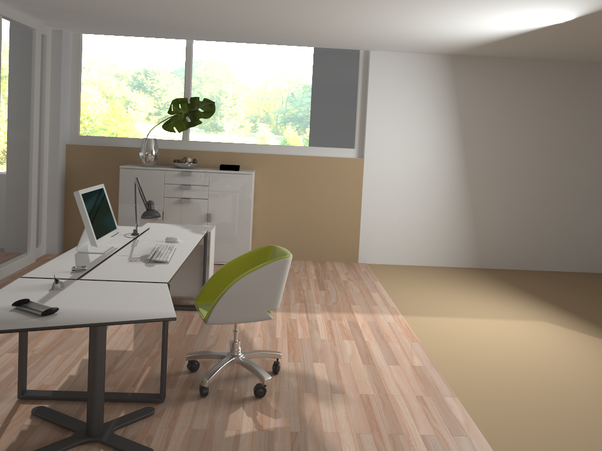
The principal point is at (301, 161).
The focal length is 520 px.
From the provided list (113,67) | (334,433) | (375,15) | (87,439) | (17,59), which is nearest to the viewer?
(87,439)

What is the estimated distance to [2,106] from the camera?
494 cm

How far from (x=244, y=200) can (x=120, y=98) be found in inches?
79.4

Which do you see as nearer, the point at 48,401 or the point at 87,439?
the point at 87,439

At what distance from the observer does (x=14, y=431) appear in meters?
2.58

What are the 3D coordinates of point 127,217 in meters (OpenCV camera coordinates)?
(-1.98, 0.64, 5.93)

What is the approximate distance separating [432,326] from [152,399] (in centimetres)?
242

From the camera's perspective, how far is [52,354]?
3457mm

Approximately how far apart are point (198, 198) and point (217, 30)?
6.27 feet

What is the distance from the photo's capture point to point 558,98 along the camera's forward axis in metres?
6.44

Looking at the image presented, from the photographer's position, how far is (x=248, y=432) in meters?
2.67

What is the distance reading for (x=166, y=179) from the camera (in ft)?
19.4

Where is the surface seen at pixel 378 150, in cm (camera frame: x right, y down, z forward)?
(95, -14, 638)

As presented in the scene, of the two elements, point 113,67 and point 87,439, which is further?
point 113,67

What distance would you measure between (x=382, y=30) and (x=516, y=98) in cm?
231

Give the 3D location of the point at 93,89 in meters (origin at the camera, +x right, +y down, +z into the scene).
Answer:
(-2.53, -0.88, 6.31)

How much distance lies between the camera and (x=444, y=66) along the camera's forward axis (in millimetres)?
6360

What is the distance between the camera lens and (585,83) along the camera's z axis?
6.44 meters

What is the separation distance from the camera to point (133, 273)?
3001mm

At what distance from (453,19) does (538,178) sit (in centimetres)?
295

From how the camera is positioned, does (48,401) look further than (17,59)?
No

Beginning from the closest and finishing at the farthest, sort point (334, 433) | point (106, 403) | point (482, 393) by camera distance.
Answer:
point (334, 433), point (106, 403), point (482, 393)

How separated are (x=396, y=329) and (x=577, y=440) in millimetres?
1632
